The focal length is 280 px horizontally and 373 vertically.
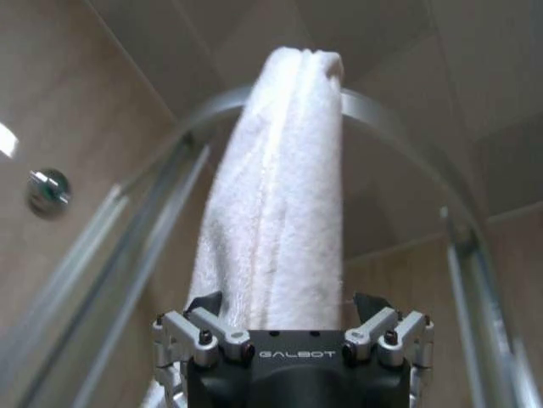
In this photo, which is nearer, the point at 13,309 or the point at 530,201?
the point at 13,309

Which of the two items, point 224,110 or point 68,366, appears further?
point 224,110

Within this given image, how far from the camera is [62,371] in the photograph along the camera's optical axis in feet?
1.17

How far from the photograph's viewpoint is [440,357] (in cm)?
85.7

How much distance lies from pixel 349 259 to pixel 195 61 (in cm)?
86.0

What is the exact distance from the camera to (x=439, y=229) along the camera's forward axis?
1.03m

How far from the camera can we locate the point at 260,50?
0.87m

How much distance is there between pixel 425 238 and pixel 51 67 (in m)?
1.32

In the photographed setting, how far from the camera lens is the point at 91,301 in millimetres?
413

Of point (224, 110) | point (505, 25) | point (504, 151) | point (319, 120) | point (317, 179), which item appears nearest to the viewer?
point (317, 179)

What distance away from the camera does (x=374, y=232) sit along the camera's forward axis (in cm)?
110.3

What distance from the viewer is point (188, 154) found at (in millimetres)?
626

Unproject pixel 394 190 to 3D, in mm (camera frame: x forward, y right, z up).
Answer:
(982, 425, 52)

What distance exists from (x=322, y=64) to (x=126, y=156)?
78.1 cm

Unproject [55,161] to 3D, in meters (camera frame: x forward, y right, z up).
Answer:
(0.774, -0.615, 0.102)

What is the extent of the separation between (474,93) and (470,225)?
0.36 metres

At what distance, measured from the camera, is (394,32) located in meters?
0.73
